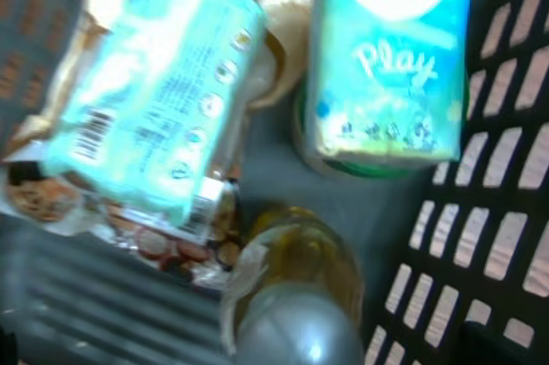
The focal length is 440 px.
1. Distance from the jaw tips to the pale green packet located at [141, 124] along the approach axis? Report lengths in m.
0.136 meters ahead.
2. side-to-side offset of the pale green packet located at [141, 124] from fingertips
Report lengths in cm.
Roughly 3.6 centimeters to the left for the pale green packet located at [141, 124].
